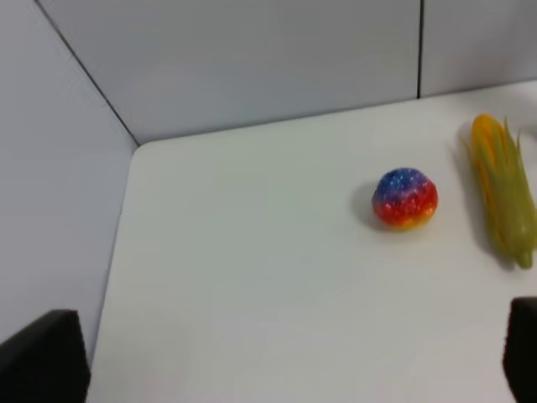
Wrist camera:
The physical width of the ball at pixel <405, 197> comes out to 6.5 cm.
